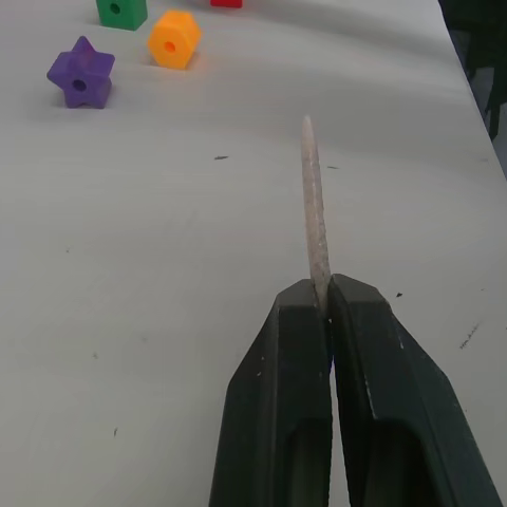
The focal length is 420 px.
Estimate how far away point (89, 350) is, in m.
0.151
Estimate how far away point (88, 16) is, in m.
0.340
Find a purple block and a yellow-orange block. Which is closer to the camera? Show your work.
Purple block: pixel (81, 69), depth ≈ 23.2 cm
Yellow-orange block: pixel (175, 32), depth ≈ 27.1 cm
Compare the depths: 23.2 < 27.1
Closer: purple block
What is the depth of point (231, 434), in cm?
6.1
